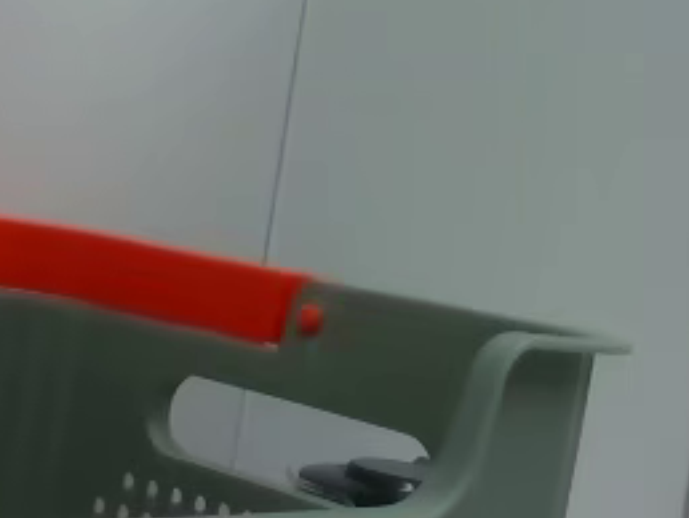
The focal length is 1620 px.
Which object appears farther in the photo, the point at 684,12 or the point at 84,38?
the point at 684,12

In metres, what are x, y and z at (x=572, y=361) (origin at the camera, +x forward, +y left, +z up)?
(0.367, -0.051, -0.023)

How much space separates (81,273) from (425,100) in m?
0.243

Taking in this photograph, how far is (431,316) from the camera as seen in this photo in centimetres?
44.1

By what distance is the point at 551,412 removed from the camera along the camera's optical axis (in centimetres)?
36.3

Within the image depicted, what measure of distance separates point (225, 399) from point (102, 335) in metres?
0.161

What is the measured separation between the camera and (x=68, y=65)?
1.884 ft

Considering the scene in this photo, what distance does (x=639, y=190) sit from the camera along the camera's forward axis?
0.868m

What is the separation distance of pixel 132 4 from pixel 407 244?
0.195 metres

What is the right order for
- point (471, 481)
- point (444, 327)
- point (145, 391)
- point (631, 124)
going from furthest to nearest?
1. point (631, 124)
2. point (145, 391)
3. point (444, 327)
4. point (471, 481)

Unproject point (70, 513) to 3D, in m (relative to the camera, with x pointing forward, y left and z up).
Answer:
(0.521, 0.087, -0.082)

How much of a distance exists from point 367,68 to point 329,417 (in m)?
0.156

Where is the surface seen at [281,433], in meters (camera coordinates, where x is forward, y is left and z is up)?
(0.701, 0.027, -0.075)

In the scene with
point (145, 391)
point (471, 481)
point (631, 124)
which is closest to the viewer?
point (471, 481)

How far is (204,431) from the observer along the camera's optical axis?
66.8 cm

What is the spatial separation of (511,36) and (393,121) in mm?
89

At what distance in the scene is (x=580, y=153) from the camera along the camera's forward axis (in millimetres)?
821

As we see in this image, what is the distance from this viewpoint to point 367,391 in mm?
457

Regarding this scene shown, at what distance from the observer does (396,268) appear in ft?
2.385

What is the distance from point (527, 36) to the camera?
0.770 metres

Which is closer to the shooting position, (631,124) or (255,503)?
(255,503)

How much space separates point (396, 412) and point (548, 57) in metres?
0.375

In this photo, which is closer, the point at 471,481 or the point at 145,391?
the point at 471,481
